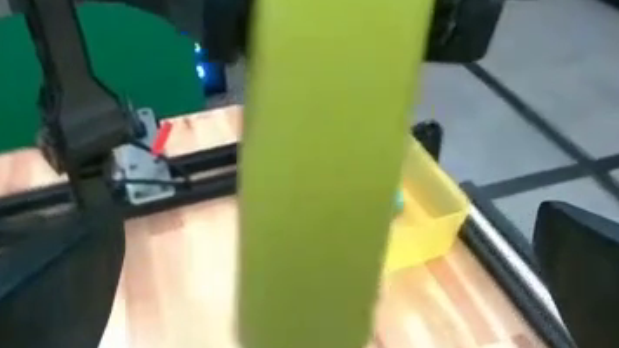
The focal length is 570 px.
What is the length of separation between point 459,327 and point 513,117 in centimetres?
191.9

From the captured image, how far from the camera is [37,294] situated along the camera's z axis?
0.244ft

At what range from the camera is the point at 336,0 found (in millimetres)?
69

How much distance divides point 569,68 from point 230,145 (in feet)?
7.51

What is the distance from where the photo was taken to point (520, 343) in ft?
1.72

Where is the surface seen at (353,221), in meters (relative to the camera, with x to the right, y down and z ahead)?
(0.007, 0.007, 0.086)

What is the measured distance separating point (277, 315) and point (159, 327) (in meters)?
0.48

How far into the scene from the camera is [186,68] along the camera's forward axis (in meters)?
1.65

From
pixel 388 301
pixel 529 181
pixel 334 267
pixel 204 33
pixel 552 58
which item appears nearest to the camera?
pixel 204 33

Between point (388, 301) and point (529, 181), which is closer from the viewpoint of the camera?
point (388, 301)

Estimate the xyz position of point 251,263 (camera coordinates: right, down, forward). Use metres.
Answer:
(-0.009, 0.014, 0.088)

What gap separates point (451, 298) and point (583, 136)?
187.7cm

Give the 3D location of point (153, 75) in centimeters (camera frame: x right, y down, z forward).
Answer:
(-44.8, -28.3, 159.4)

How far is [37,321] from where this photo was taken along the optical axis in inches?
2.96

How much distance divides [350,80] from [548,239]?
0.06m

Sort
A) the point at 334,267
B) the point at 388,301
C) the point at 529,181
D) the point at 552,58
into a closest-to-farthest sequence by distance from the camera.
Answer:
the point at 334,267
the point at 388,301
the point at 529,181
the point at 552,58

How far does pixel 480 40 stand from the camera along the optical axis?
7.4 centimetres

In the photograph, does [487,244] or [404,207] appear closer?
[487,244]

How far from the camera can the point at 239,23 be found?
0.225 feet

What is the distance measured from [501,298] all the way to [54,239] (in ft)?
1.77

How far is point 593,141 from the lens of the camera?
2.15 metres

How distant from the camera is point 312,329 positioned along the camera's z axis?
9.5cm

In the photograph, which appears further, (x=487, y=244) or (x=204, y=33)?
(x=487, y=244)
